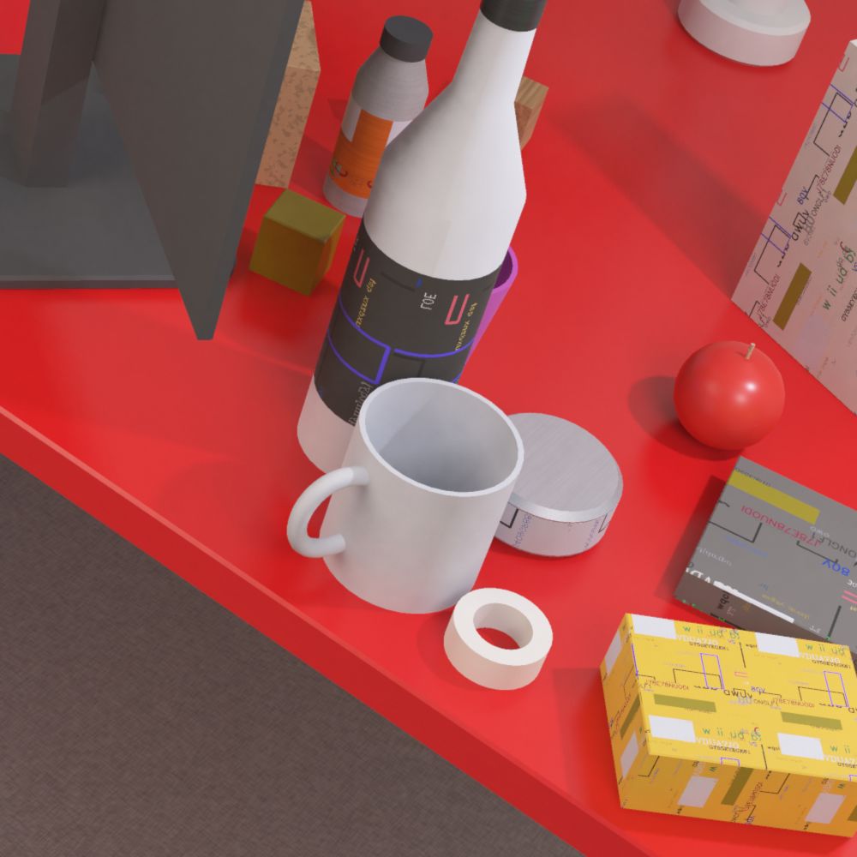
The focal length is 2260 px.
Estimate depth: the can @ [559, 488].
approx. 1.22 metres
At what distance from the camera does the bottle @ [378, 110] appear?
approx. 1.36 metres
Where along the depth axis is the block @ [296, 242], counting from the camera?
approx. 1.32 metres
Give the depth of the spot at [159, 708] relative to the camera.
approx. 2.12 metres
